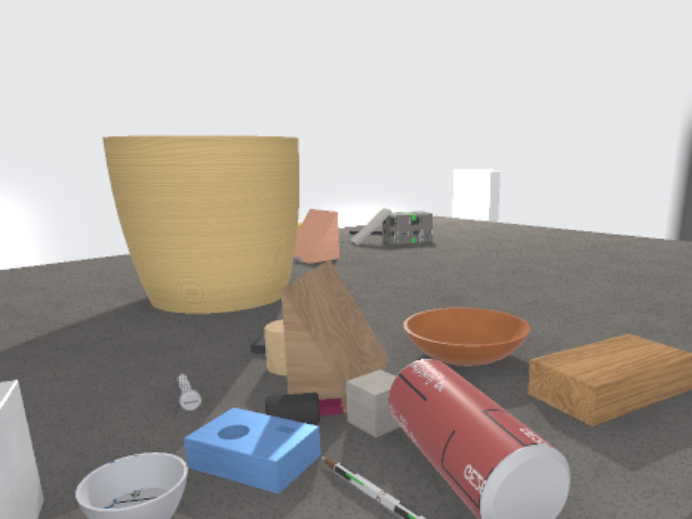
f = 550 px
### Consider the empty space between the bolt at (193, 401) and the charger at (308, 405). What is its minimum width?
~0.056 m

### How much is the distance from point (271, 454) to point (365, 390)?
~0.083 m

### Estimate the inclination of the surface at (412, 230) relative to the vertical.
~0 degrees

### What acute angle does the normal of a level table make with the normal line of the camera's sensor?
~79 degrees

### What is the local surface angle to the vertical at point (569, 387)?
~0 degrees

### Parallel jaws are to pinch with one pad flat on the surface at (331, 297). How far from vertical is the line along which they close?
~60 degrees

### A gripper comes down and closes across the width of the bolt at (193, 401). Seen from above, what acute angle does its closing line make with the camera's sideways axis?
~22 degrees

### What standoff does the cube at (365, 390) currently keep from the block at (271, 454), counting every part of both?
~0.041 m

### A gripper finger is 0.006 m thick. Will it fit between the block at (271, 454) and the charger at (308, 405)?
yes

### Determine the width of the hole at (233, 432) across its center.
~0.019 m

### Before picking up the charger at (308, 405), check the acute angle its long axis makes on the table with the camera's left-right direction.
~5 degrees

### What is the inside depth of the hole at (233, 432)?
~0.007 m

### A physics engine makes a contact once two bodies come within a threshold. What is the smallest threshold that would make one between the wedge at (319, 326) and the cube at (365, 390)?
~0.005 m

